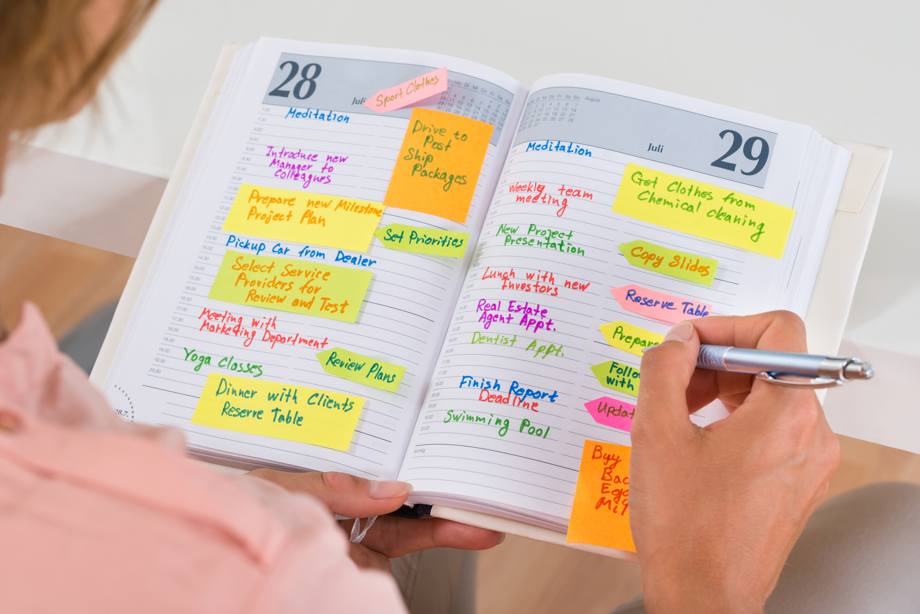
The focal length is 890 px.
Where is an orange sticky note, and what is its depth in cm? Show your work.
Location: (601, 497)
Endpoints: (600, 545), (603, 443)
Size in pixels = √((603 - 600)² + (545 - 443)²) = 102 px
Physical size ≈ 4.2 cm
Depth = focal length · physical size / size in pixels = 890 · 4.2 / 102 = 36.6 cm
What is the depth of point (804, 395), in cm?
33.3
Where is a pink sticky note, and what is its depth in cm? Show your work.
Location: (658, 304)
Endpoints: (611, 292), (707, 314)
Size in pixels = √((707 - 611)² + (314 - 292)²) = 98 px
Physical size ≈ 4.4 cm
Depth = focal length · physical size / size in pixels = 890 · 4.4 / 98 = 40.0 cm
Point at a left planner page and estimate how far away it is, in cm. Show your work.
Location: (304, 281)
Endpoints: (227, 458), (389, 49)
Size in pixels = √((389 - 227)² + (458 - 49)²) = 440 px
Physical size ≈ 20.5 cm
Depth = focal length · physical size / size in pixels = 890 · 20.5 / 440 = 41.5 cm
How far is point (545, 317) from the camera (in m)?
0.391
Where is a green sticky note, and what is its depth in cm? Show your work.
Location: (669, 261)
Endpoints: (620, 248), (715, 274)
Size in pixels = √((715 - 620)² + (274 - 248)²) = 98 px
Physical size ≈ 4.4 cm
Depth = focal length · physical size / size in pixels = 890 · 4.4 / 98 = 40.0 cm
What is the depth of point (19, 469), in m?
0.237
